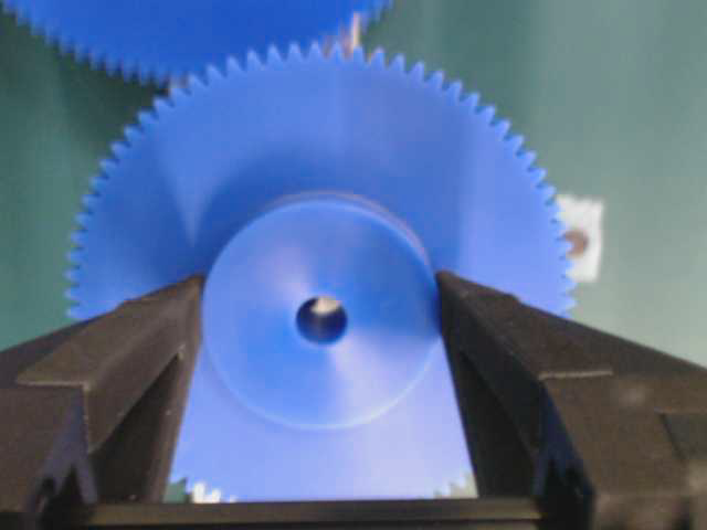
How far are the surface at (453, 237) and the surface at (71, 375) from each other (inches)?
3.6 in.
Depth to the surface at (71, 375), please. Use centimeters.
9.8 cm.
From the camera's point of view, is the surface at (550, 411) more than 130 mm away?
No.
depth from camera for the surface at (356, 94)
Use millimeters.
151 mm.
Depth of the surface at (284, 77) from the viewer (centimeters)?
14.9 cm.
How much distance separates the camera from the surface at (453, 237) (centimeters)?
16.2 cm.
